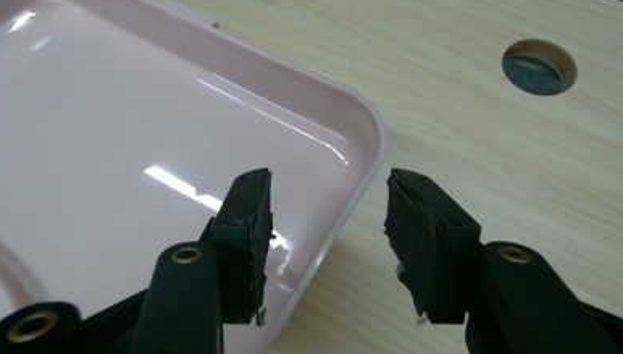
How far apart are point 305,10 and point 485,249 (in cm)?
26.4

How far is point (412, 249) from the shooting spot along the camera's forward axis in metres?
0.086

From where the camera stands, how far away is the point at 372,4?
11.19 inches

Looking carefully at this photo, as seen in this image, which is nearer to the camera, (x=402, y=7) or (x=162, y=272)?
(x=162, y=272)

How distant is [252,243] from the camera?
0.076 m

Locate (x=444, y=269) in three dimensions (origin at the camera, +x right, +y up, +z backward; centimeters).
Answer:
(2.8, -2.0, -7.6)

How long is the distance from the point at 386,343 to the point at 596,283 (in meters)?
0.123

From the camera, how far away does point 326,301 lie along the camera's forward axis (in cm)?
20.4

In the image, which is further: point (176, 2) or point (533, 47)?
point (176, 2)

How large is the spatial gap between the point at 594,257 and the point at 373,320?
133mm

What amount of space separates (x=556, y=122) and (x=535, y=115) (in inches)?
0.53

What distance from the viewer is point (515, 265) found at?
0.222 ft

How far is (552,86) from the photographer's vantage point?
0.256 m

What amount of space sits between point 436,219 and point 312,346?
0.149 meters

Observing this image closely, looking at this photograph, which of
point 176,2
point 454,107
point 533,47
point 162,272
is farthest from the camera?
point 176,2

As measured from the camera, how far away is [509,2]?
0.911 ft

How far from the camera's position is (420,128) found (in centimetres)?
24.1

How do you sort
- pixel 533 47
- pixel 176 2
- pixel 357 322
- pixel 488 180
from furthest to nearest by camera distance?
pixel 176 2 → pixel 533 47 → pixel 488 180 → pixel 357 322

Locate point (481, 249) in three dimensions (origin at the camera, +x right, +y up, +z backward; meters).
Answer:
(0.035, -0.015, -0.074)

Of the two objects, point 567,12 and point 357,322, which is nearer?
point 357,322

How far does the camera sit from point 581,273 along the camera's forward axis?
203 millimetres

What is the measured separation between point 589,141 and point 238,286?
255 millimetres

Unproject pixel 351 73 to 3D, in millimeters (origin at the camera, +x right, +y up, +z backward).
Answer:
(29, 77, -260)
